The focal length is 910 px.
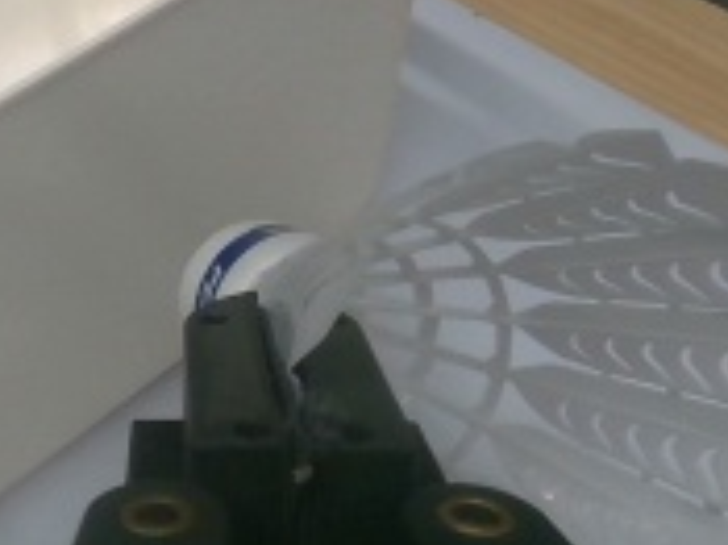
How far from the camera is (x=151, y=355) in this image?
0.869ft

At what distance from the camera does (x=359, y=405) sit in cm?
8.9

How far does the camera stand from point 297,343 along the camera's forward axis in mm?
109

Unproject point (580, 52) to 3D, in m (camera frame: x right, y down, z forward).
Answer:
(0.091, -0.096, 0.430)

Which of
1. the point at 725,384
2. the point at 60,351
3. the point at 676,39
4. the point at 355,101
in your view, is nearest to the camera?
the point at 725,384

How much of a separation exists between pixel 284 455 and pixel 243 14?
138mm

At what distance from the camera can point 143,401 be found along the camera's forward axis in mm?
282

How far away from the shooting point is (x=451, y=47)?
0.395 metres

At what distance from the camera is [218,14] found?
0.618 ft

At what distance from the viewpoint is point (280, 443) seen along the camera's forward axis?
79 mm

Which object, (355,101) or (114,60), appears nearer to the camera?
(114,60)

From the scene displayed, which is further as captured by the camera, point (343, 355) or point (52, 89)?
point (52, 89)

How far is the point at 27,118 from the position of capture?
0.533 feet

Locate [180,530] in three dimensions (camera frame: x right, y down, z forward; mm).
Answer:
(-14, 20, 69)

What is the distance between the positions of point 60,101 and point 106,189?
3.1cm

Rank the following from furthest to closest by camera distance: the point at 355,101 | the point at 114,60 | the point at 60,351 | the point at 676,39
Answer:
the point at 676,39, the point at 355,101, the point at 60,351, the point at 114,60

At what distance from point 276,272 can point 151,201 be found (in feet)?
0.280

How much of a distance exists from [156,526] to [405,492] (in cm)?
2.2

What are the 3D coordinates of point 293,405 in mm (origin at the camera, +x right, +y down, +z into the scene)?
(-7, 13, 88)

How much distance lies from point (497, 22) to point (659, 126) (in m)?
0.103

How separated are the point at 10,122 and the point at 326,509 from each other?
113 millimetres

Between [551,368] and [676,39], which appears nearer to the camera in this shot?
[551,368]

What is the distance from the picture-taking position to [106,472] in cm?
26.7
